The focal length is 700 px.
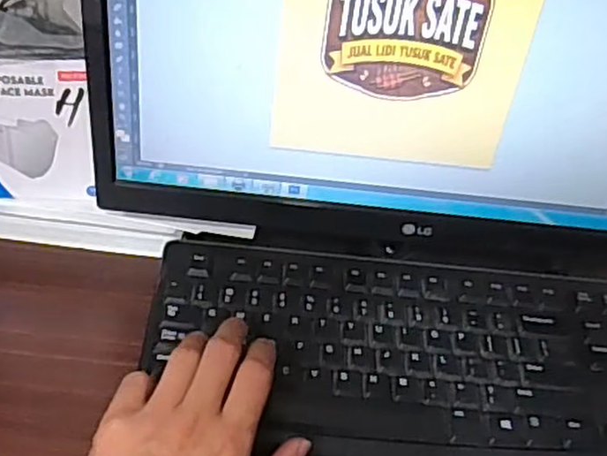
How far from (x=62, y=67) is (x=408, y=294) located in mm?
285

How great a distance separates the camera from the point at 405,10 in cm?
38.8

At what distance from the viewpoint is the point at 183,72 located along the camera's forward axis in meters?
0.415

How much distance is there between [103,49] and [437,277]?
285 millimetres

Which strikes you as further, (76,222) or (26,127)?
(76,222)

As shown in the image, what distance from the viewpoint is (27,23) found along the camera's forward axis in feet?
1.322

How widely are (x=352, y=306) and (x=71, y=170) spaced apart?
22.3 centimetres

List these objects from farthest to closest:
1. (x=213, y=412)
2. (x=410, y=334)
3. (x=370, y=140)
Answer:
(x=410, y=334), (x=370, y=140), (x=213, y=412)

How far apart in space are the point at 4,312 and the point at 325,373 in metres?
0.234

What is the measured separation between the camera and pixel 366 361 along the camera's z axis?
1.535 feet

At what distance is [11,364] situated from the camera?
1.555 feet

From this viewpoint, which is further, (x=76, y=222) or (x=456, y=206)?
(x=76, y=222)

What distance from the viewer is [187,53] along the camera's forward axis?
407mm

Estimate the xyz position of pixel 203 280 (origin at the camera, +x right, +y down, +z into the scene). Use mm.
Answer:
(-72, 37, 495)

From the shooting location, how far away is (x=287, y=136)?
43.2 centimetres

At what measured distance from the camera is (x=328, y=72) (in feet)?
1.349

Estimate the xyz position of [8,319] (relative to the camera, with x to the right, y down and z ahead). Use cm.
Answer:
(-21.2, 6.5, 49.3)

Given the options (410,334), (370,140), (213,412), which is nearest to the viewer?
(213,412)

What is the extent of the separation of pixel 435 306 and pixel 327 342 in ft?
0.278

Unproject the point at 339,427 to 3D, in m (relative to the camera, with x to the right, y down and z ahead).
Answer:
(0.021, 0.123, 0.443)

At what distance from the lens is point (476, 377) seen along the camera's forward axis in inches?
18.53

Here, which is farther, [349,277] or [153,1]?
[349,277]

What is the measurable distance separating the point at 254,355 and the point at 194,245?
145mm
